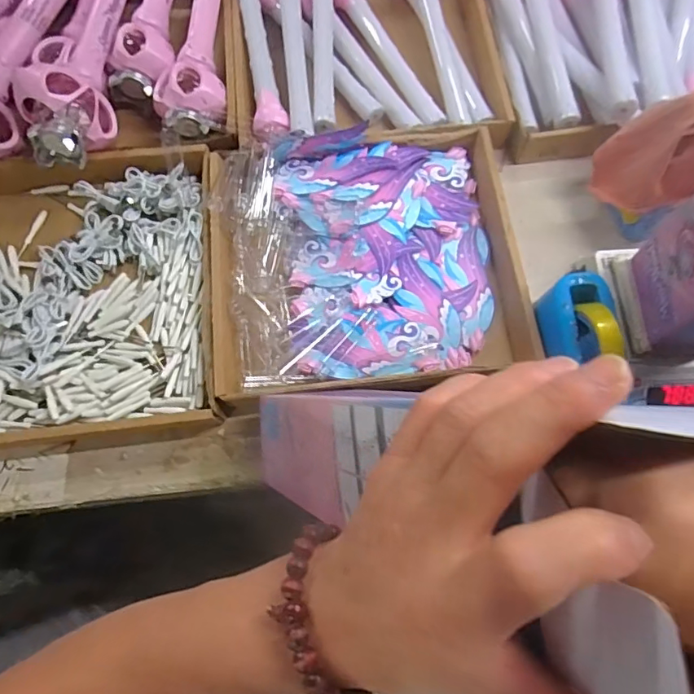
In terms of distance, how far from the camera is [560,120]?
2.290ft

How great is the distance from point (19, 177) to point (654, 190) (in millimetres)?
828

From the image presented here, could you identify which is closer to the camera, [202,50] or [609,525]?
[609,525]

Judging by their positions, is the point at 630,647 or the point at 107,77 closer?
the point at 630,647

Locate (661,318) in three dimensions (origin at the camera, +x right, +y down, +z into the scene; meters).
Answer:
(0.335, -0.030, 0.532)

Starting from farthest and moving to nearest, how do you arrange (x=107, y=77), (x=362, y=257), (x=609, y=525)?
1. (x=107, y=77)
2. (x=362, y=257)
3. (x=609, y=525)

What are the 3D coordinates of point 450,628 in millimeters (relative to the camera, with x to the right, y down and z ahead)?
(29, 79, 142)

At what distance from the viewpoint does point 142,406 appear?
602 mm

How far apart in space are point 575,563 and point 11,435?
0.616 meters

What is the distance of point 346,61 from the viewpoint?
75.2 cm

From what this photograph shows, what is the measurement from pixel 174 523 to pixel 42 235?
0.558m

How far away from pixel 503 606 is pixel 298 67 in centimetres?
76.8

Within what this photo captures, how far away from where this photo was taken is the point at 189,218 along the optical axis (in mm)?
675

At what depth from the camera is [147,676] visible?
0.217 meters

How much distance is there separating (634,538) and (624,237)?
653 millimetres

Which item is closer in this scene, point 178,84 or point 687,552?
point 687,552

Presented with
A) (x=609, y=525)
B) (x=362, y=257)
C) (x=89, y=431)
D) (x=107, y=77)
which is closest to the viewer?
(x=609, y=525)

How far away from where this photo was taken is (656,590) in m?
0.154

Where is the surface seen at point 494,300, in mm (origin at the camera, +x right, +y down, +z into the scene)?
(195, -62, 661)

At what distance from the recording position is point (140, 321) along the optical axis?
647 mm

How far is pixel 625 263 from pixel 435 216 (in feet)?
0.784

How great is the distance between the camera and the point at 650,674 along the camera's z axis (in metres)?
0.134

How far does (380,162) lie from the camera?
26.58 inches
